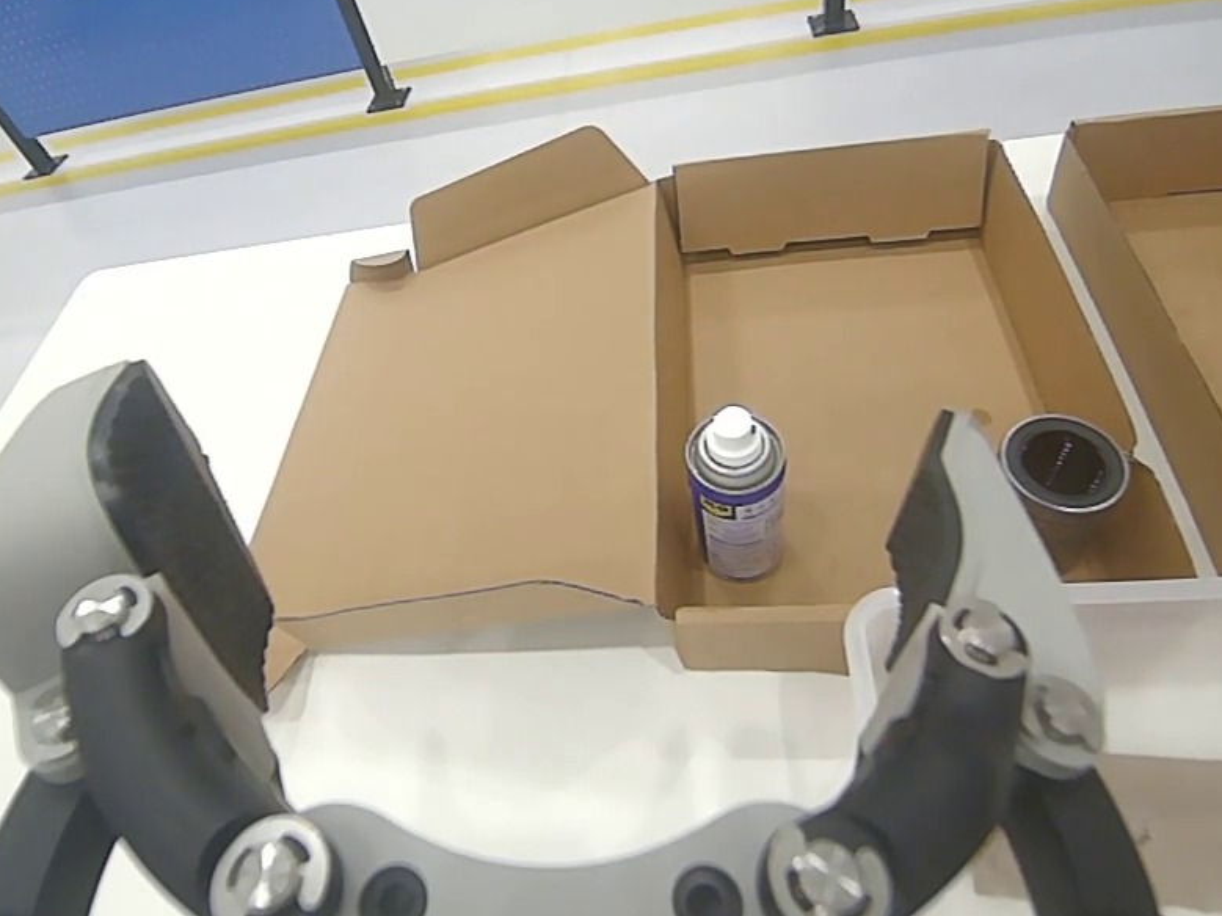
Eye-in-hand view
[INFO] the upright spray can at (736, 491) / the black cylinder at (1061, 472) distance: 6 inches
